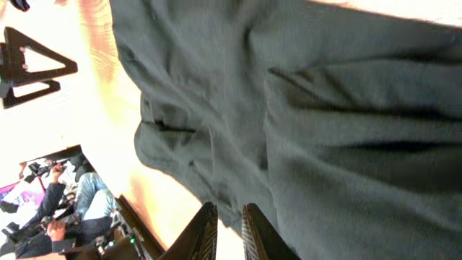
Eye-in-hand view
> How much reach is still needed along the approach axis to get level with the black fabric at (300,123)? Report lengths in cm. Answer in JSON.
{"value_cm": 4.7}
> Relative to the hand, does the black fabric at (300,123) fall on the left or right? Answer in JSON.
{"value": "right"}
